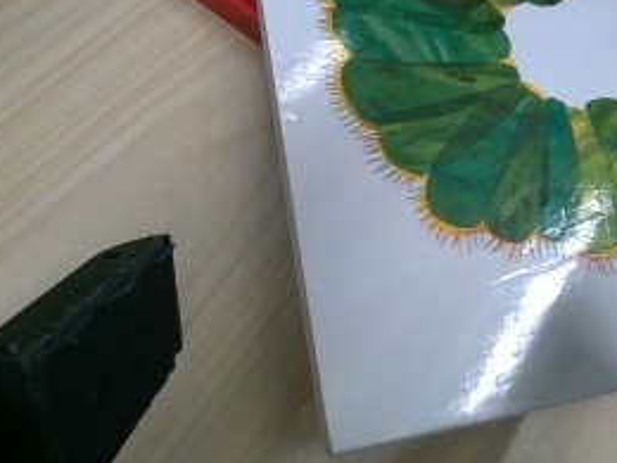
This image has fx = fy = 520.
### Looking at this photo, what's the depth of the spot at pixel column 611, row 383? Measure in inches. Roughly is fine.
4in

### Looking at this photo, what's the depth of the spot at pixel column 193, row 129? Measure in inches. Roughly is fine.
6in

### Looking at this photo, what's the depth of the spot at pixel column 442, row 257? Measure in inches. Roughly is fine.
4in

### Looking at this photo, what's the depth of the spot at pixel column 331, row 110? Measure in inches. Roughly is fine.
5in

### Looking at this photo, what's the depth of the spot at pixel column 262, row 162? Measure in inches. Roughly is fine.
6in

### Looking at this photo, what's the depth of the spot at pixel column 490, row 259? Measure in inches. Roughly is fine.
4in

